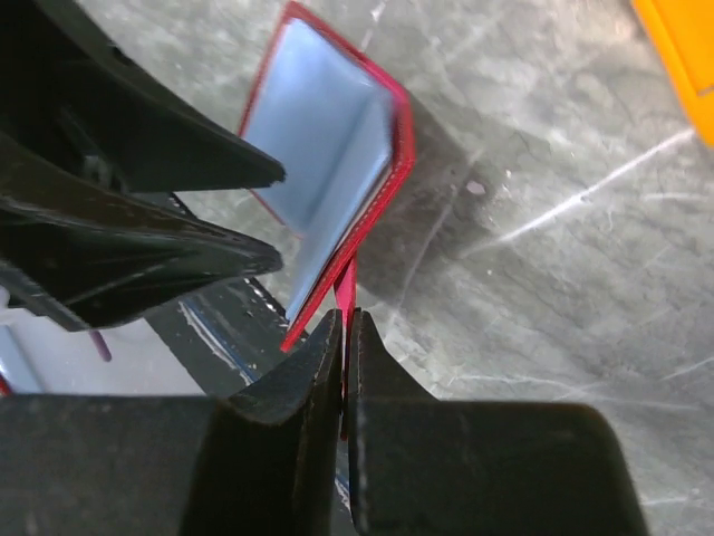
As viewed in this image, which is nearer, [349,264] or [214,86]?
[349,264]

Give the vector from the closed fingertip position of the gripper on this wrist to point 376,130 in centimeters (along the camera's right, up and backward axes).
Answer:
(1.0, 7.5, -3.3)

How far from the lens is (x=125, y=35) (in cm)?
30.6

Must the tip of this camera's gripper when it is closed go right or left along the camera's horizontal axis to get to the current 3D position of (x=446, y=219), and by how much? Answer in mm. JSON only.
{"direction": "right", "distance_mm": 43}

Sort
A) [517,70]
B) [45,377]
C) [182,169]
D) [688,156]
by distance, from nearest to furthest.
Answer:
[688,156] → [517,70] → [182,169] → [45,377]

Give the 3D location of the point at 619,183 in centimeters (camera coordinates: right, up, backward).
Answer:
(9.5, 3.1, -16.2)

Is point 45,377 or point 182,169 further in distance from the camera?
point 45,377

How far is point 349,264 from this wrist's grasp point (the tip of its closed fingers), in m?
0.022

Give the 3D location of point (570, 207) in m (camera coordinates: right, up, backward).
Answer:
(0.082, 0.023, -0.174)

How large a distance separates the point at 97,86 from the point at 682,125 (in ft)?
0.690

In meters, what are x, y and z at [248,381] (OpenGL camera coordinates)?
(-0.082, -0.081, -0.306)

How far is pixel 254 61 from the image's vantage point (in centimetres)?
24.6

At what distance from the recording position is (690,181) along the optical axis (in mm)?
151

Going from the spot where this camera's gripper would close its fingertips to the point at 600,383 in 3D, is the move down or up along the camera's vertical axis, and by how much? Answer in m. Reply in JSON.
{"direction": "down", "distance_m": 0.031}

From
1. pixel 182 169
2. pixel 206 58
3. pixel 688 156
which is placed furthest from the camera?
pixel 206 58

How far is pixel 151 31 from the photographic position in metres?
0.290

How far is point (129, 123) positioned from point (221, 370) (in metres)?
0.199

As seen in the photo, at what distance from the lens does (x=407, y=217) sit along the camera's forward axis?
0.215 metres

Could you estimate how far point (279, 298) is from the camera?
0.915ft

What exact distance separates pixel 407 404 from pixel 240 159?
0.613 feet

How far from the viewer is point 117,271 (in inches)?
6.36

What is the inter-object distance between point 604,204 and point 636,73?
0.047 meters

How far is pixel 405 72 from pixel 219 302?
0.665ft

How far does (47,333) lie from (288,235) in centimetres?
42.5

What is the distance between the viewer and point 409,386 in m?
0.084

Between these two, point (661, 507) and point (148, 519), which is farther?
point (661, 507)

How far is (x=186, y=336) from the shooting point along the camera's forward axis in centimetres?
33.8
